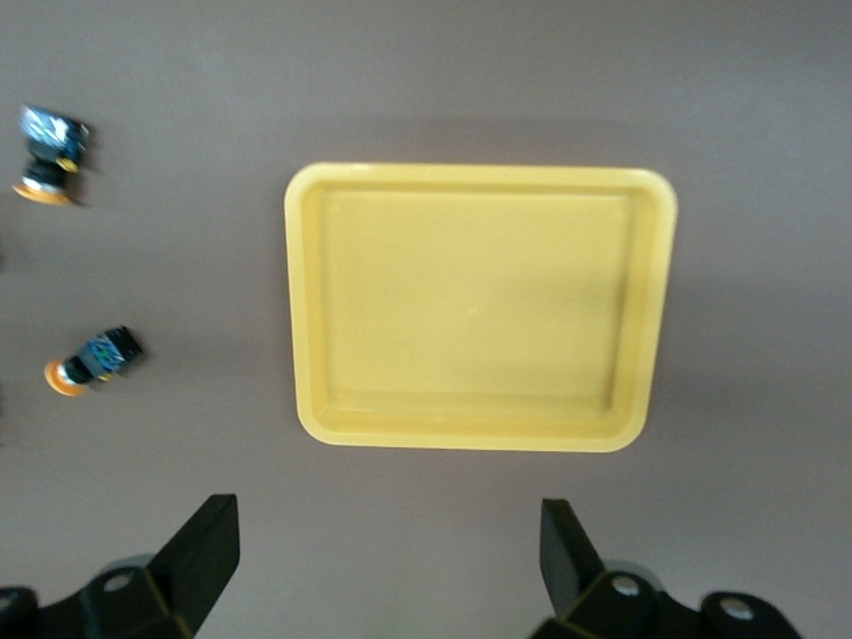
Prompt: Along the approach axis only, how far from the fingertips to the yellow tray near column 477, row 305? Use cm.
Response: 32.8 cm from the fingertips.

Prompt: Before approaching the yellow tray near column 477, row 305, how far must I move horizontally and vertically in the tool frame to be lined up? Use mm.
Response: The gripper should go 59 mm to the right and 37 mm up.

